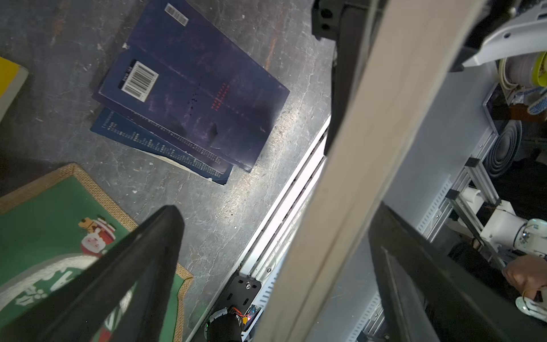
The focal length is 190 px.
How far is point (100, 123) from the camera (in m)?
0.270
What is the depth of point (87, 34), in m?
0.268
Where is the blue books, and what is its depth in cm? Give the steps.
Pixel: (192, 97)
Opposite edges: (160, 155), (223, 33)
Size in the image = sqrt((223 - 160)^2 + (155 - 33)^2) = 137 px
Real size ≈ 21.9 cm
Distance from the camera = focal length * real size / size in the image = 190 * 21.9 / 137 = 30.4 cm
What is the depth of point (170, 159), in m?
0.299
